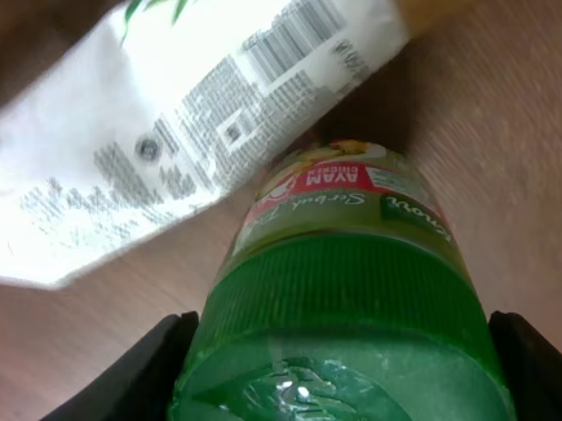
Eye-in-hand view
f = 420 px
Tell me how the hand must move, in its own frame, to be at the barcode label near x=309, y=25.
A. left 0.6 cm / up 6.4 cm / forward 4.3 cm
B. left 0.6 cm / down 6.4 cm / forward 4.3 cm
A
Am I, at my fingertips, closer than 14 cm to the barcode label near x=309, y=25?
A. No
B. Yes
B
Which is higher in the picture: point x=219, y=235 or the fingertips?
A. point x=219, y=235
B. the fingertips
A
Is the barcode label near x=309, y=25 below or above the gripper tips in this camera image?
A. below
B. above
B
